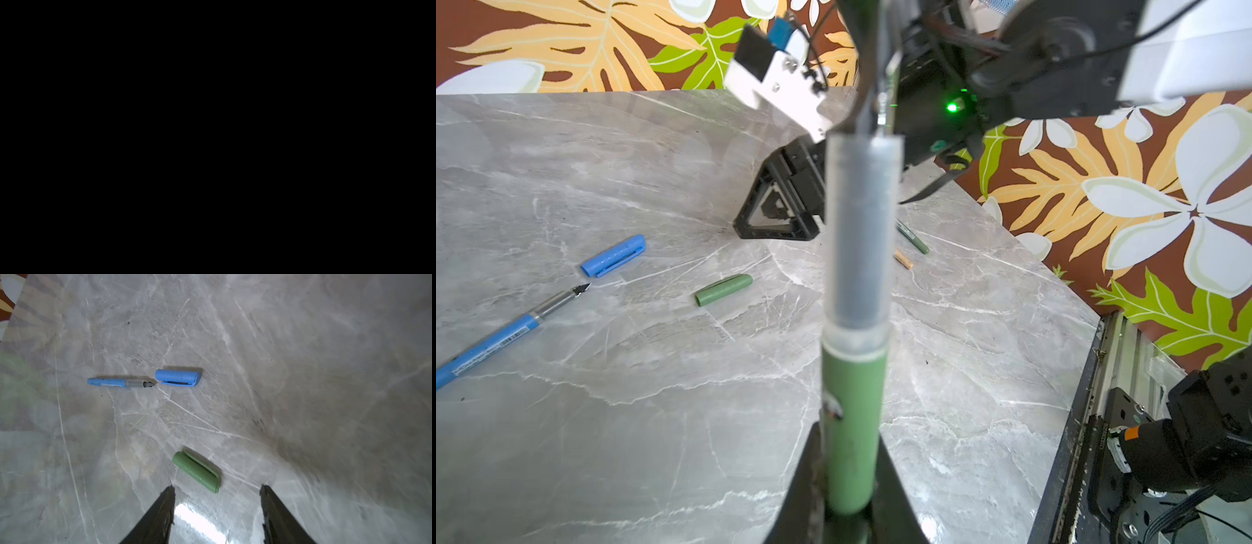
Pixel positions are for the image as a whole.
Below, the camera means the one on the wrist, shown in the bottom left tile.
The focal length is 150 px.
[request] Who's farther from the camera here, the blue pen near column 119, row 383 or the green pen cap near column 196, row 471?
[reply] blue pen
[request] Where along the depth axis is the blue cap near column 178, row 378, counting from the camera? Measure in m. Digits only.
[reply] 0.179
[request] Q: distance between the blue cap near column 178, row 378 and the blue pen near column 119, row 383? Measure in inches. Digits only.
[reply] 3.7
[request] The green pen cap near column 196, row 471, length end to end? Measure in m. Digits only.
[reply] 0.057
